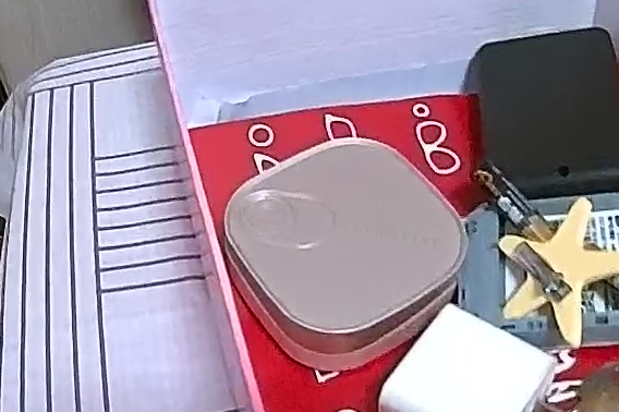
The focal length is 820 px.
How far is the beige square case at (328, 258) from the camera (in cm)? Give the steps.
Physical size: about 7.8 cm
Edges: (252, 313), (434, 185)
Size in pixels = sqrt((434 - 252)^2 + (313 - 185)^2) = 223 px
Depth = focal length * physical size / size in pixels = 820 * 7.8 / 223 = 28.7 cm
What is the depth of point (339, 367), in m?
0.264
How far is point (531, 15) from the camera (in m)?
0.337
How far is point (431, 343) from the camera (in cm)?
24.8
